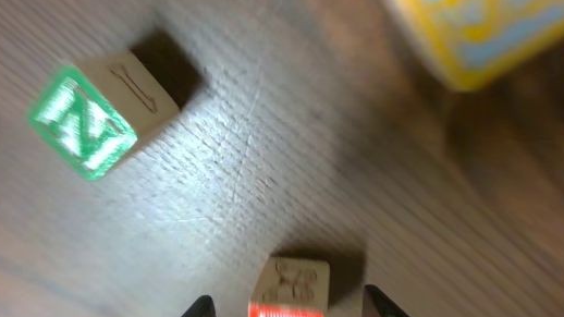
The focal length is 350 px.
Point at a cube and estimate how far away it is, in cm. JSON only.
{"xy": [103, 108], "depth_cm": 10.7}
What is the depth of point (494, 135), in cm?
11.8
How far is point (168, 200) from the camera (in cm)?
15.7
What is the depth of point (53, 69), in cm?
13.8
